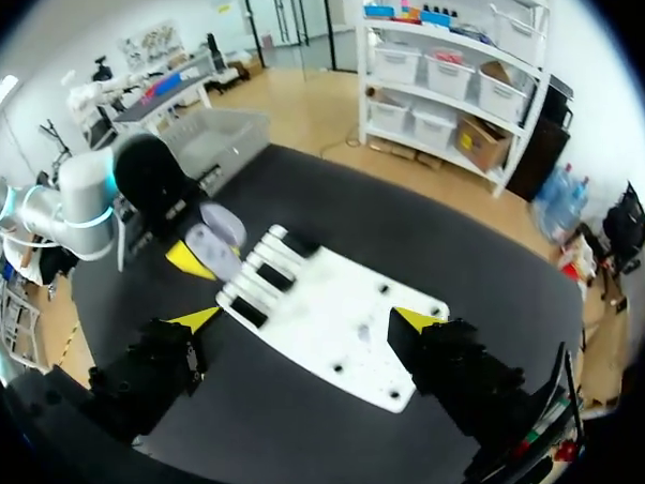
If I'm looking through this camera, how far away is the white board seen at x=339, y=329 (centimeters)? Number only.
27.3
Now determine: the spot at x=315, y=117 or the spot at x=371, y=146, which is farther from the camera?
spot at x=315, y=117
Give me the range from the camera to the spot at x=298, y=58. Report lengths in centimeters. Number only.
293.3
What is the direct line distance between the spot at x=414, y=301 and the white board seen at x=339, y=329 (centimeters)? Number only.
10.7
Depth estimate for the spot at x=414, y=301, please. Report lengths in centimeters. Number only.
28.2
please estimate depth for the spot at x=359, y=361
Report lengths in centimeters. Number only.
24.9
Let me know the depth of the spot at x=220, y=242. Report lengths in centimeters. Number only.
15.6
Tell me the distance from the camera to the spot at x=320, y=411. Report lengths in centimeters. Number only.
22.2
